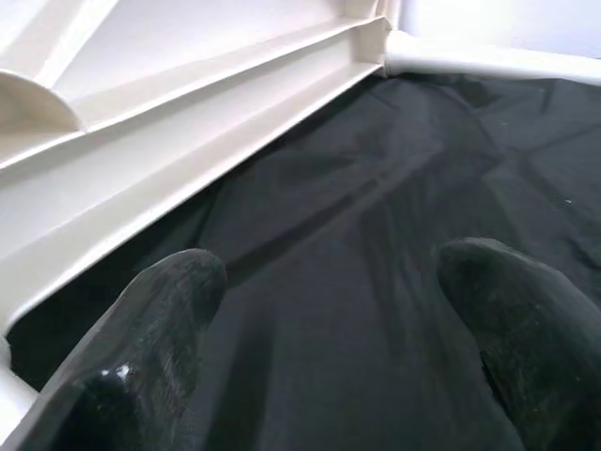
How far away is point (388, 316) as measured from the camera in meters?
0.166

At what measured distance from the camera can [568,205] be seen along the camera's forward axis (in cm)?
21.6

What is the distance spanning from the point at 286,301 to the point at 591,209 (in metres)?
0.176

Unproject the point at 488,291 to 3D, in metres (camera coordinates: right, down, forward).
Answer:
(0.040, 0.015, 0.080)

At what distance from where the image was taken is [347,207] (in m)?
0.226

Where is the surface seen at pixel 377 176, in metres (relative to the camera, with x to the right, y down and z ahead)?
(0.052, -0.029, 0.256)

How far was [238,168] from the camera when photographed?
0.252 m

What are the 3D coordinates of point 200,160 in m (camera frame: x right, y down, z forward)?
(-0.063, -0.037, 0.241)

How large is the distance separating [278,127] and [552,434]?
0.822ft

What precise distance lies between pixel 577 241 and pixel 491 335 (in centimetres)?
15.4

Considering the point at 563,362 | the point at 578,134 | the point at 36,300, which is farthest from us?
the point at 578,134

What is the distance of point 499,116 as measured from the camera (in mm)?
324

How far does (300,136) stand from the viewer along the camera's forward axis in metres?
0.302

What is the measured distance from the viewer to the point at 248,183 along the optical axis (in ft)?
0.787

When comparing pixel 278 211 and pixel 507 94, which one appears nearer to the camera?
pixel 278 211

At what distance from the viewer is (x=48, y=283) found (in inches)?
5.87

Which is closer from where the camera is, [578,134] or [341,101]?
[578,134]

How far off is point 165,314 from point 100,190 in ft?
0.526

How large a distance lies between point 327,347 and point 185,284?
3.62 inches

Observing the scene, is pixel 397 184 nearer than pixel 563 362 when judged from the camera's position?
No

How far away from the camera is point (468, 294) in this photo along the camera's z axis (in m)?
0.088

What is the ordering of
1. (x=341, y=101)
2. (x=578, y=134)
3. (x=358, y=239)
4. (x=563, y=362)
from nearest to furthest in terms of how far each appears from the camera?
1. (x=563, y=362)
2. (x=358, y=239)
3. (x=578, y=134)
4. (x=341, y=101)

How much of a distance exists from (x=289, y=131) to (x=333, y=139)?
0.118 feet
